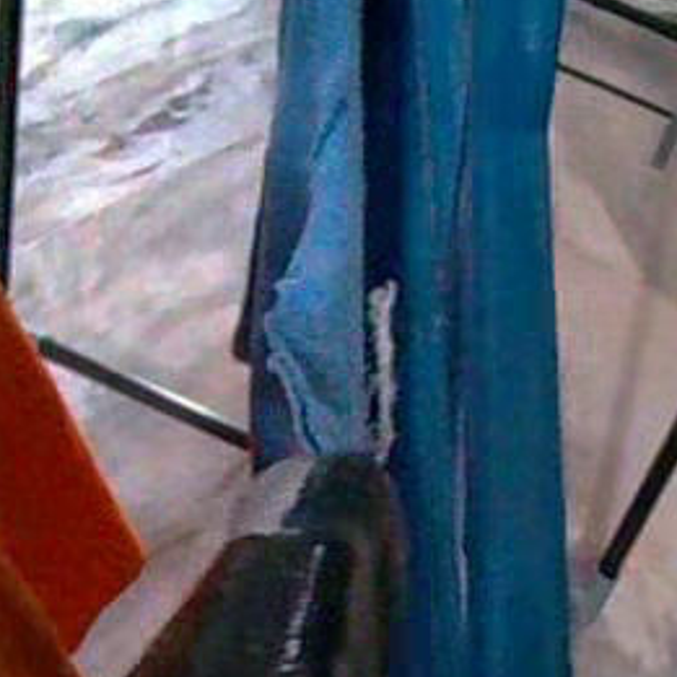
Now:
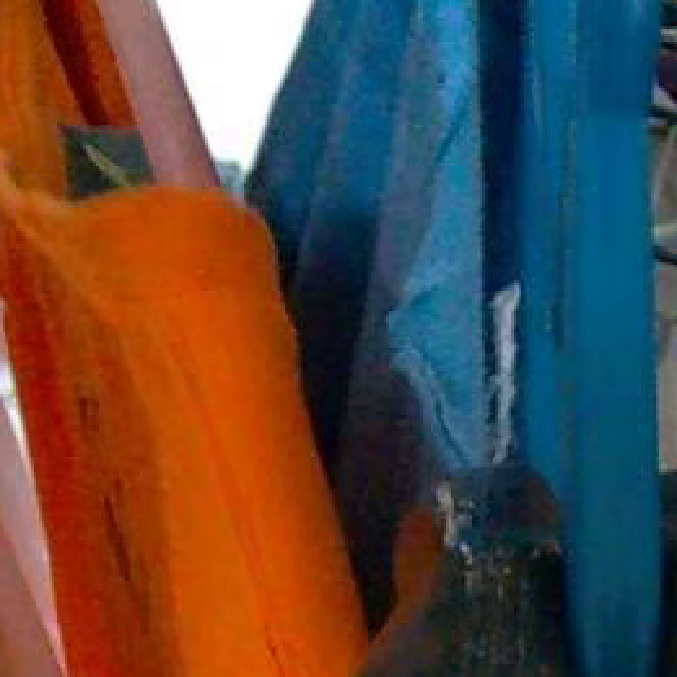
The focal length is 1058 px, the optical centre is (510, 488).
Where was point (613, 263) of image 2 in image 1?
moved
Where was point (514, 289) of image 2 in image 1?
moved
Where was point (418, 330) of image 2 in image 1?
moved
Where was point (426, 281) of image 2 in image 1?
moved
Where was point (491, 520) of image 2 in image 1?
on the gripper
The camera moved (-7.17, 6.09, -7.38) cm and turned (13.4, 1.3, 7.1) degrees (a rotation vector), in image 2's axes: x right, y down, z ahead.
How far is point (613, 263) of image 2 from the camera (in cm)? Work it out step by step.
Same point in image 1: it moved, so can't triangulate
Estimated depth ≈ 7.5 cm
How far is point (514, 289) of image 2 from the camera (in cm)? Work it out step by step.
Same point in image 1: it moved, so can't triangulate
Estimated depth ≈ 11.3 cm
